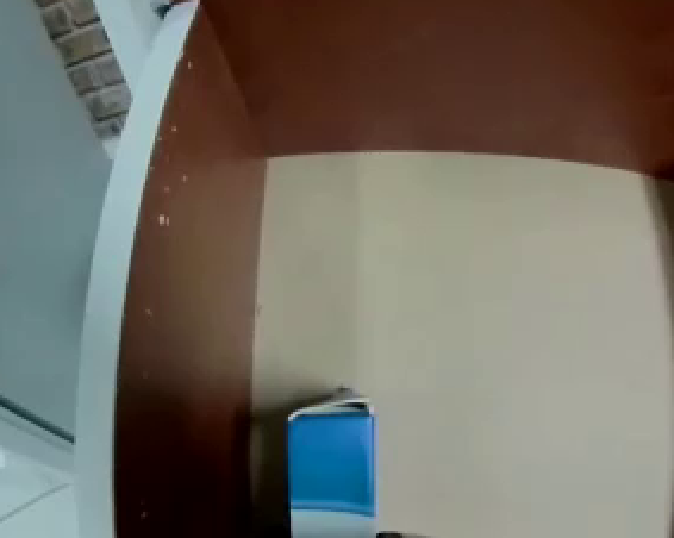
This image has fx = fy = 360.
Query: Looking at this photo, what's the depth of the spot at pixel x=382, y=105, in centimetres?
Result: Its depth is about 16.9 cm.
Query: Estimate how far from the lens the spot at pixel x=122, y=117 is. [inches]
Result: Roughly 27.1 in.
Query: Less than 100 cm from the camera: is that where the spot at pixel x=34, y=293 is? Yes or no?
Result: yes
